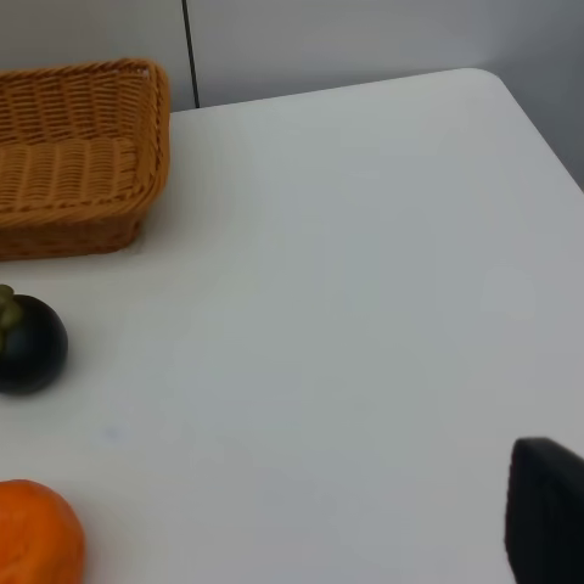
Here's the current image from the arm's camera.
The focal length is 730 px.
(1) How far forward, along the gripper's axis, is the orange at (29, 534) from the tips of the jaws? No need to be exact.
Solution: 189 millimeters
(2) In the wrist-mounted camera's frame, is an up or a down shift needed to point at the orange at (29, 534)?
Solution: Down
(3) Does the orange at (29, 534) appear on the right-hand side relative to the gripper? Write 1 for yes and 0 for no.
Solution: 0
